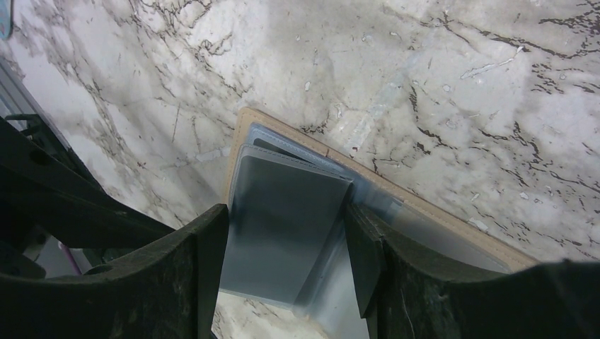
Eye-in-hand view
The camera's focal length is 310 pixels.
Prompt: Of the spot at <218, 147> and the spot at <520, 109>, which has the smaller depth? Format: JSON
Response: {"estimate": "spot at <520, 109>"}

Prompt: distance from camera to the spot at <13, 217> in cm? Roughly is fine. Format: JSON
Response: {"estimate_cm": 16}

Prompt: Distance from the spot at <545, 197> to the spot at <275, 266> in cm? Roughly is fine. Format: JSON
Response: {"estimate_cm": 12}

Prompt: What distance separates the spot at <88, 212> from the camera in cm? Roughly is fine. Format: JSON
Response: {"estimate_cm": 14}

Prompt: Find the depth of the spot at <22, 131>. (in cm) Roughly is fine. Format: JSON
Response: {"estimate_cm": 39}

Prompt: Say how far the spot at <88, 212> is from the spot at <13, 217>. (in cm) Roughly is fine. Format: JSON
Response: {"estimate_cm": 5}

Prompt: Which has the larger depth value, the spot at <545, 197> or the spot at <275, 266>? Format: JSON
Response: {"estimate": "spot at <275, 266>"}

